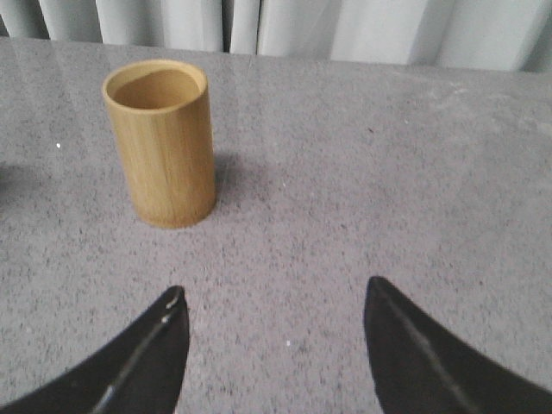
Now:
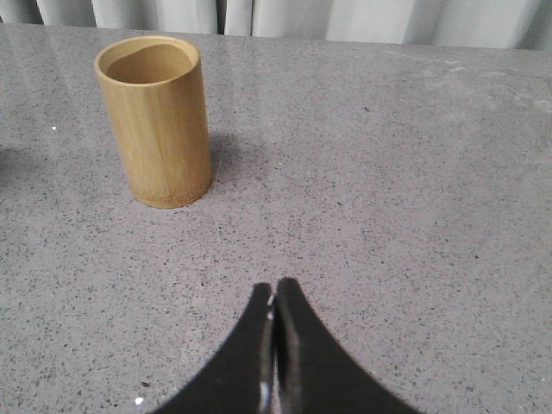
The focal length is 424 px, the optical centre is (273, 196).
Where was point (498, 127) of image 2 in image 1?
[502, 150]
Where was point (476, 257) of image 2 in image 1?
[480, 283]
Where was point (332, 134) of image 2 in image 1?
[336, 154]
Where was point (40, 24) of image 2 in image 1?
[47, 39]
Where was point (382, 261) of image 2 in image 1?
hidden
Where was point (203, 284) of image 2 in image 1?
[205, 307]
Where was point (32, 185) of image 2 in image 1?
[35, 204]
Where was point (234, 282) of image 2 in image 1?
[236, 306]
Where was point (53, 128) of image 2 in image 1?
[58, 145]
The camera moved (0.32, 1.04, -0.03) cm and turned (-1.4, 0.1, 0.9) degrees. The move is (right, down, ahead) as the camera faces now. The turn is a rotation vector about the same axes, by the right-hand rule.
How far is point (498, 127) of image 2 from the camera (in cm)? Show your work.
In image 1: (502, 150)
Lens distortion: small
Corrected for the turn = (502, 150) rotated by (1.4, -0.1, -0.9) degrees = (501, 136)
Disparity in y = 136 - 127 = 9 px, too small to triangulate
Estimated depth ≈ 50.8 cm
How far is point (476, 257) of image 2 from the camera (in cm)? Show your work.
In image 1: (480, 283)
Lens distortion: small
Corrected for the turn = (480, 283) rotated by (1.4, -0.1, -0.9) degrees = (479, 269)
Disparity in y = 269 - 257 = 12 px
Pixels from centre = 269 - 196 = 73 px
Depth = (focal length × move down - pixels from centre × move ahead) / disparity = (424 × 1.04 - 73 × (-0.03)) / 12 = (440.96 - (-2.19)) / 12 = 443.15 / 12 = 36.9 cm
